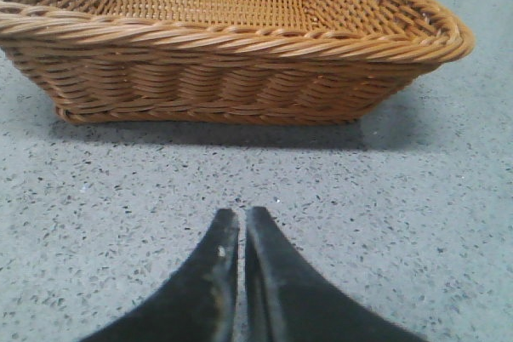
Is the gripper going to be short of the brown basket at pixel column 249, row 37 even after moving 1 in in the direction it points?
yep
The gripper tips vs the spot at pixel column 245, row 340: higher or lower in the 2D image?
higher
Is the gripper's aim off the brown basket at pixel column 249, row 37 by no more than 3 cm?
nope
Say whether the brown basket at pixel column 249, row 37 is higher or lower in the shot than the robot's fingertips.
higher
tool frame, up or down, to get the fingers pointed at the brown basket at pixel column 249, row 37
up
